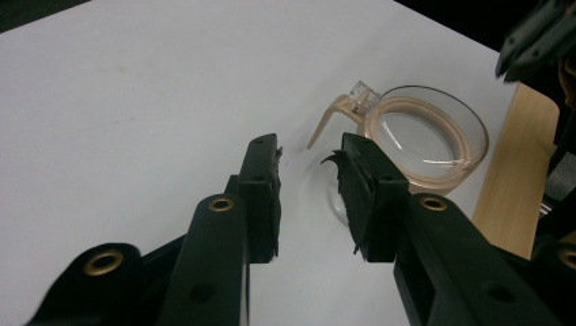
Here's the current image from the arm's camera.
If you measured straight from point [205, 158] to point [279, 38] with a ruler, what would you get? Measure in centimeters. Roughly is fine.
Close to 21 cm.
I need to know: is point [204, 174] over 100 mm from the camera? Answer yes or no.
yes
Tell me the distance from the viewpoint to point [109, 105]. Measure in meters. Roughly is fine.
That's 0.28 m.
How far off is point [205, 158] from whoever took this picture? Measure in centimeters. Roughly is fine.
Roughly 27 cm from the viewpoint.
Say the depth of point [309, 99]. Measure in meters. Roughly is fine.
Roughly 0.34 m from the viewpoint.
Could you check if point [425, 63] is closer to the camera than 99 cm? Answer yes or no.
yes
